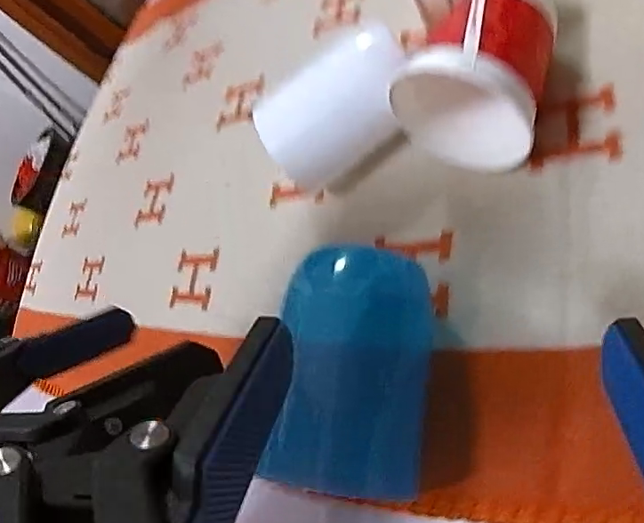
farther target (the point at [123, 317], the point at [40, 105]): the point at [40, 105]
the point at [343, 109] vs the point at [566, 486] closest: the point at [566, 486]
range the point at [100, 18] to the point at [123, 317]: 1279 mm
the point at [264, 4] distance from lens: 472 mm
spatial distance the point at [343, 109] to the point at [264, 4]: 264 mm
the point at [40, 105]–the point at [318, 86] distance: 1461 mm
